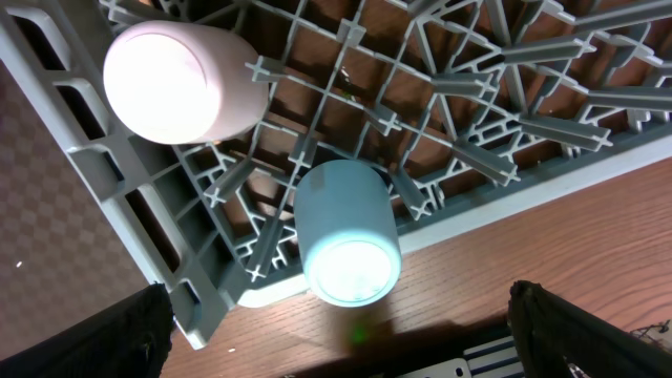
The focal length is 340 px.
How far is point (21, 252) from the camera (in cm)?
30.2
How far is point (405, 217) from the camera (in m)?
0.285
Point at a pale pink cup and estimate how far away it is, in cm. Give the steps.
Location: (185, 98)
Edge pixels: (185, 23), (185, 142)
Apparent span = 142 − 23 = 119 px
Real span ≈ 5.6 cm
Depth = focal length × real span / apparent span = 340 × 5.6 / 119 = 16.0 cm
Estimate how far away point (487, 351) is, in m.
0.319
